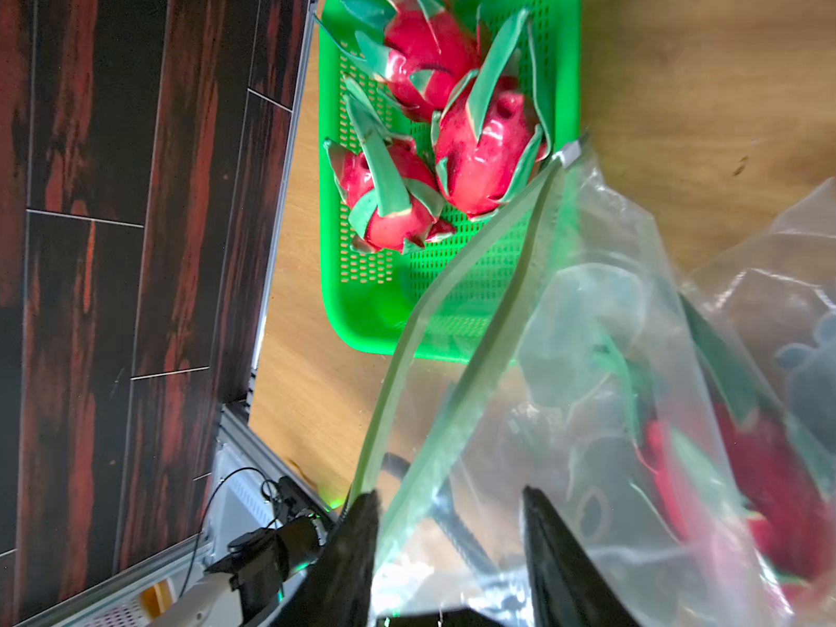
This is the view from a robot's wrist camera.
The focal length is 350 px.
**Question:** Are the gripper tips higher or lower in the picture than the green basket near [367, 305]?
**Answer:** In the picture, the gripper tips appear lower than the green basket near [367, 305].

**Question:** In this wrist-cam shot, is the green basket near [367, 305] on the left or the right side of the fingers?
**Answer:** Left, that's it.

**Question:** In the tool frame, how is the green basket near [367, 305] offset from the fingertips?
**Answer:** Shift 8.5cm to the left, 8.5cm down and 29.6cm forward.

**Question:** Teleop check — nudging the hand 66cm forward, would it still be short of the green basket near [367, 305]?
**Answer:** Nope.

